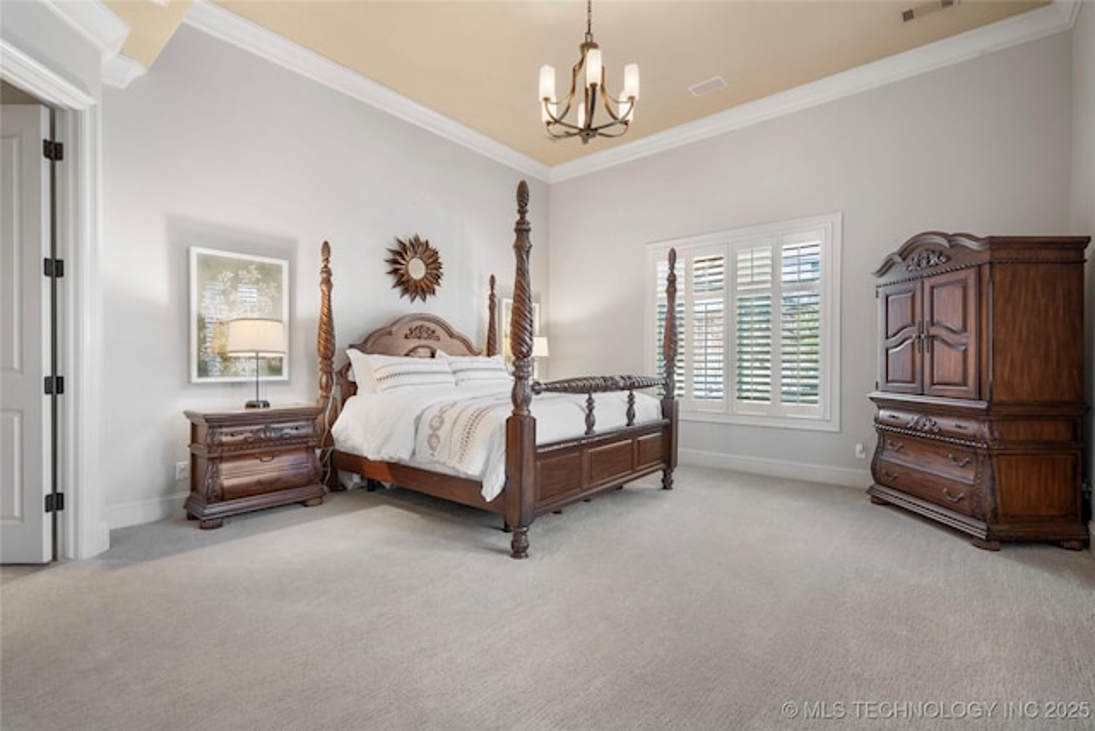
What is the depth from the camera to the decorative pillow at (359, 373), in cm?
437.9
